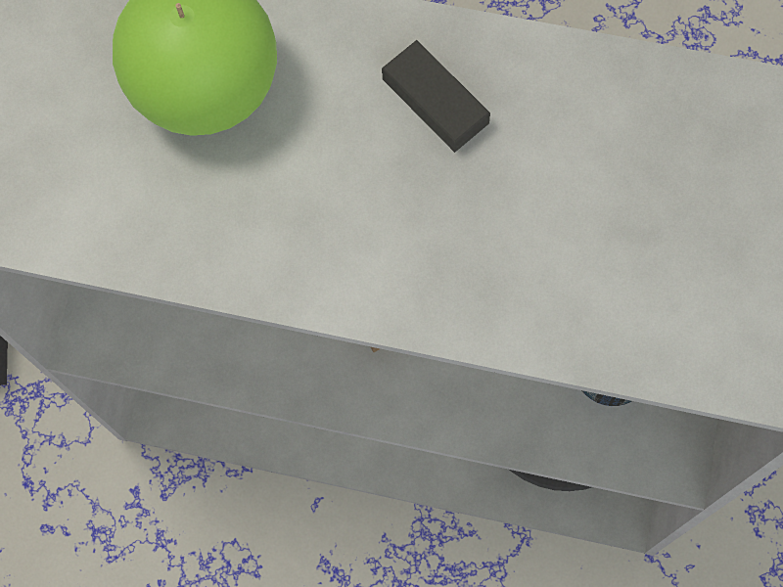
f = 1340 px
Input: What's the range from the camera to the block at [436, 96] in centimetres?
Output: 69.9
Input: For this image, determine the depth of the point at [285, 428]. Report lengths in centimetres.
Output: 118.6
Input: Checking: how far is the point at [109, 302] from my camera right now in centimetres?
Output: 95.5
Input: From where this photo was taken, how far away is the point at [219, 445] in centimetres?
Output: 118.2
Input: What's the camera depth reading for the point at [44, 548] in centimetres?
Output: 116.7
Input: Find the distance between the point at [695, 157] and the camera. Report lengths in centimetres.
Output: 70.1
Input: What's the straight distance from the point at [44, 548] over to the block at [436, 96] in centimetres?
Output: 65.8
